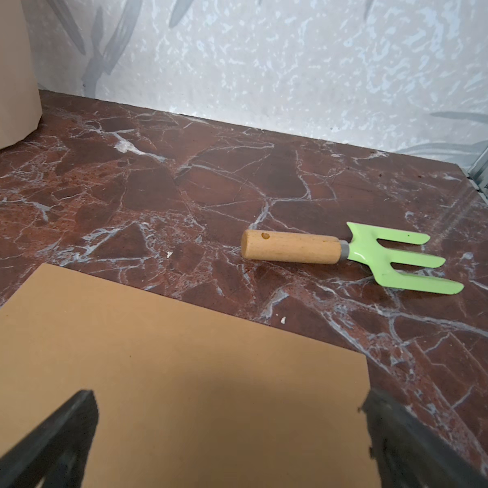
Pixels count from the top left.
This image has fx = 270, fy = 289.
how far till the fingertips are even with the paper located at (230, 400)
Say it as you would aloud.
Answer: four centimetres
How far in front of the end effector tip, along its axis, is the green hand rake located at (265, 245)? Say it as you would aloud.
Answer: thirteen centimetres
